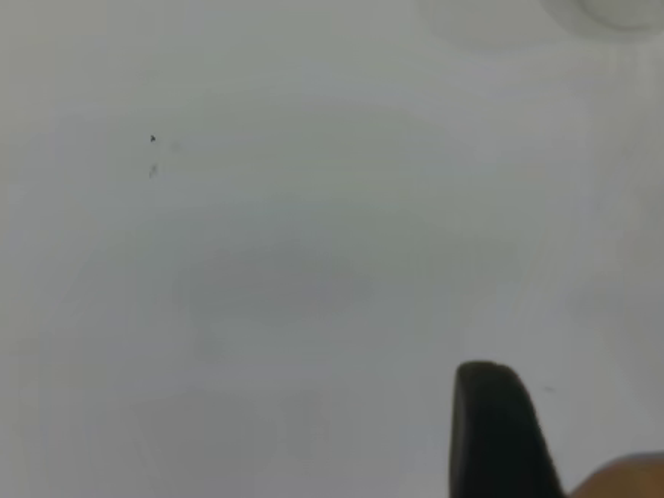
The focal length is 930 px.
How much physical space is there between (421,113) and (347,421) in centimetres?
19.1

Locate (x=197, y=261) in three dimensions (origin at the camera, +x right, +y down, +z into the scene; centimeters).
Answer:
(-7.5, 0.7, 51.7)

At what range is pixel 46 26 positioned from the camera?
58.2cm

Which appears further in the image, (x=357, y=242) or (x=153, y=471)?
(x=357, y=242)

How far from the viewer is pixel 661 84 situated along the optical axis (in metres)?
0.563

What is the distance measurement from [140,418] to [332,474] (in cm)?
10.2

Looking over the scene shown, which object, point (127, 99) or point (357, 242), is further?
point (127, 99)

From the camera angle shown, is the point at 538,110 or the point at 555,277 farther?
the point at 538,110

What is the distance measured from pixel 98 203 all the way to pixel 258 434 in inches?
6.44

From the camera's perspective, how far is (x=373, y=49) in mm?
575

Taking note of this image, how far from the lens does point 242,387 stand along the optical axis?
489 millimetres

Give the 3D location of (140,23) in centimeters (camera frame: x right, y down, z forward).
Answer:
(-12.0, -14.2, 58.3)

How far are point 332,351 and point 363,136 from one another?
13.4 centimetres

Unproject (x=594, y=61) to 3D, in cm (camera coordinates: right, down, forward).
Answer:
(16.0, -11.4, 57.1)

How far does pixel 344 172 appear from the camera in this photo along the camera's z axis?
1.772ft

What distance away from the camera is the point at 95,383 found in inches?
19.29

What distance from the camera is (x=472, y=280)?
513 millimetres

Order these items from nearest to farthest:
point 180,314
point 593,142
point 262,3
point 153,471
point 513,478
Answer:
point 513,478 → point 153,471 → point 180,314 → point 593,142 → point 262,3

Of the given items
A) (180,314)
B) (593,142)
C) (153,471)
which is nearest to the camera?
(153,471)

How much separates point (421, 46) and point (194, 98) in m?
0.144

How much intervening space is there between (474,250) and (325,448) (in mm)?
137

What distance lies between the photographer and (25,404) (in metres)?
0.485

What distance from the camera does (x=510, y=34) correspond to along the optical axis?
579 millimetres
